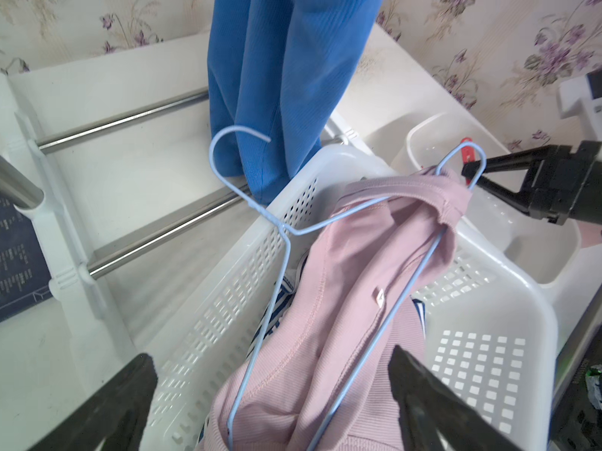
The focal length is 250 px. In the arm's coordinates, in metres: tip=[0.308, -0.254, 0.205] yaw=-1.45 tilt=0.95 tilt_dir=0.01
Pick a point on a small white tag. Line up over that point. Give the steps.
Small white tag: pixel (379, 299)
Going straight down, the gripper lands at: (250, 362)
Gap right in the picture ≈ 0.109 m
Gap up in the picture ≈ 0.046 m
Picture right, in the arm's axes = (cos(yaw), sin(yaw)) = (cos(-1.45), sin(-1.45)) = (0.121, -0.993)
Picture up, in the arm's axes = (-sin(yaw), cos(yaw)) = (0.993, 0.121)
Move = gap right × picture right + gap up × picture up = 0.109 × (0.121, -0.993) + 0.046 × (0.993, 0.121) = (0.059, -0.103) m
Goal = tip + move = (0.308, -0.254) + (0.059, -0.103) = (0.367, -0.357) m
Distance to move = √(0.059² + (-0.103)²) = 0.119 m
Already lined up (within 0.02 m)? 0.119 ≥ 0.02, so no
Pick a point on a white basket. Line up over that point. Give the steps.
White basket: pixel (539, 324)
Going straight down, the gripper lands at: (250, 362)
Gap right in the picture ≈ 0.256 m
Gap up in the picture ≈ 0.028 m
Picture right, in the arm's axes = (cos(yaw), sin(yaw)) = (cos(-1.45), sin(-1.45)) = (0.121, -0.993)
Picture up, in the arm's axes = (-sin(yaw), cos(yaw)) = (0.993, 0.121)
Move = gap right × picture right + gap up × picture up = 0.256 × (0.121, -0.993) + 0.028 × (0.993, 0.121) = (0.059, -0.251) m
Goal = tip + move = (0.308, -0.254) + (0.059, -0.251) = (0.367, -0.505) m
Distance to move = √(0.059² + (-0.251)²) = 0.258 m
Already lined up (within 0.02 m)? 0.258 ≥ 0.02, so no
